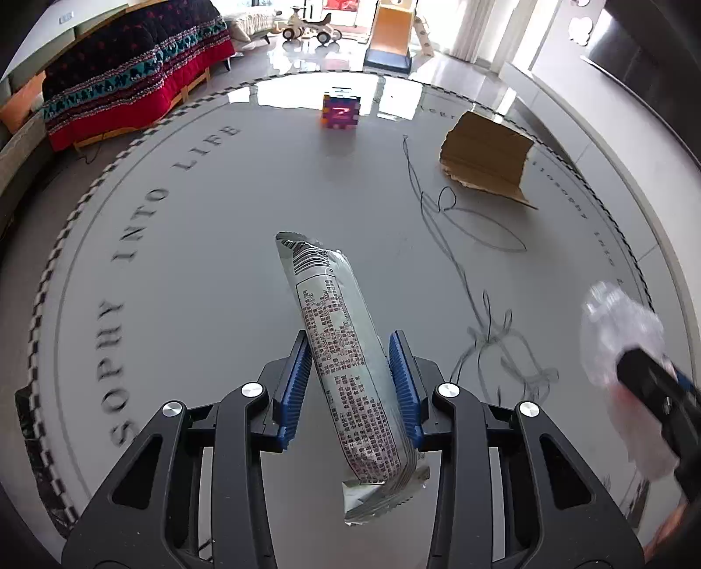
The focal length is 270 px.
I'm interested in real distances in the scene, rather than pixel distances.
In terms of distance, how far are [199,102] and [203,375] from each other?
35.0 cm

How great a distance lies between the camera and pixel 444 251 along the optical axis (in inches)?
7.69

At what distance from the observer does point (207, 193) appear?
191 millimetres

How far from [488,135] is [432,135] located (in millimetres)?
72

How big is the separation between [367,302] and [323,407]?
0.07m

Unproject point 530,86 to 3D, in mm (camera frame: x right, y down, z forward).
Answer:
(1225, -1342, 1183)

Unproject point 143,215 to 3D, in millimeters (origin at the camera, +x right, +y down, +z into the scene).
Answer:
(-175, -55, 172)

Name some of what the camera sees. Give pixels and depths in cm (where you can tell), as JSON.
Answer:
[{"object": "long silver snack wrapper", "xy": [323, 279], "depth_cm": 11.2}, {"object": "red patterned blanket", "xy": [131, 64]}, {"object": "colourful foam cube", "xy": [341, 111], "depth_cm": 23.7}, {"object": "thin dark wire", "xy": [442, 210]}]

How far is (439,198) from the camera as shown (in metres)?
0.22

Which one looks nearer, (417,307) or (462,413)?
(462,413)

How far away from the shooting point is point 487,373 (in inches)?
6.09

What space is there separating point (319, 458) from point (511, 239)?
0.761ft

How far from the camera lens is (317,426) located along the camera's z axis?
0.13 metres

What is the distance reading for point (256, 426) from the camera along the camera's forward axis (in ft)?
0.21

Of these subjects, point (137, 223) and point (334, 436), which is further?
point (137, 223)

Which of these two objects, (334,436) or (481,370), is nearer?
(334,436)

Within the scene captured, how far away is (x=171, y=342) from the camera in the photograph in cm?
13.4

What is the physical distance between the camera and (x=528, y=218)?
0.24 meters
